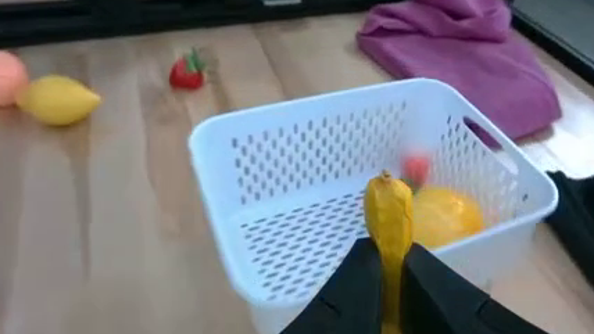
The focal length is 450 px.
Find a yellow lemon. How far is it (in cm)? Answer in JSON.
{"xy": [57, 99], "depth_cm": 38.6}
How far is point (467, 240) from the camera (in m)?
0.231
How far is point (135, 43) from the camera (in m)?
0.521
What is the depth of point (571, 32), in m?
2.804
